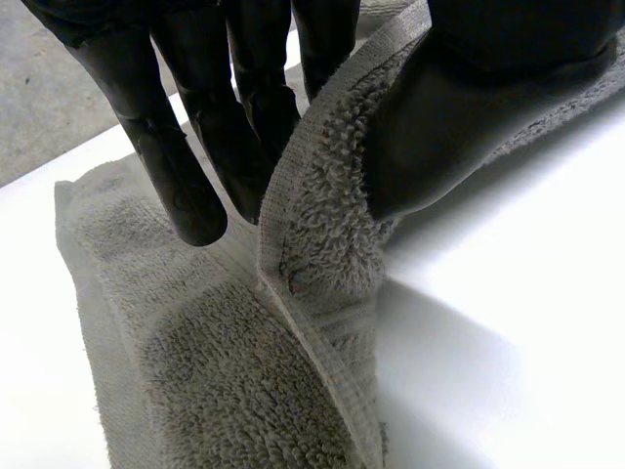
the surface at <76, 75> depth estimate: 54.6 centimetres
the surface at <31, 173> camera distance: 53.8 centimetres
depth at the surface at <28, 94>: 52.0 centimetres
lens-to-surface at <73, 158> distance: 53.0 centimetres
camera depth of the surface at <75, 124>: 56.2 centimetres
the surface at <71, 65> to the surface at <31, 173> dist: 16.3 centimetres
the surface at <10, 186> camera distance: 52.5 centimetres
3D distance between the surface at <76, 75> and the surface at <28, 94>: 6.7 centimetres
